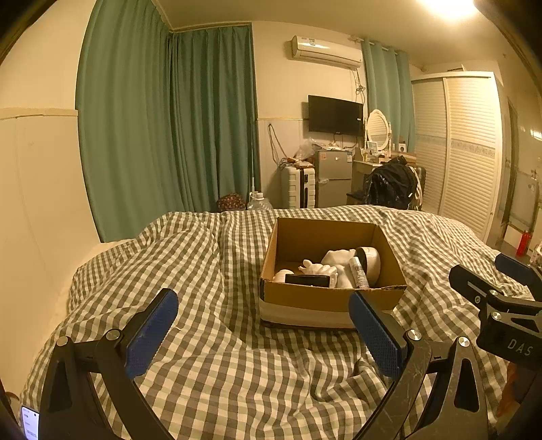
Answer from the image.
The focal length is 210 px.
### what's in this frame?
A room seen from a gripper camera, with an open cardboard box of mostly white items on a checked bedspread, green curtains, a wall-mounted TV and an air conditioner behind it.

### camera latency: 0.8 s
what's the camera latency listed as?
The camera latency is listed as 0.8 s.

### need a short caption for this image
Open cardboard box on a checked bed

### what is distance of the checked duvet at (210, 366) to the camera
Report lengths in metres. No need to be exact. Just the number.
0.19

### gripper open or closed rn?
Open

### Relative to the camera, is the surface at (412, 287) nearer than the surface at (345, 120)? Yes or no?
yes

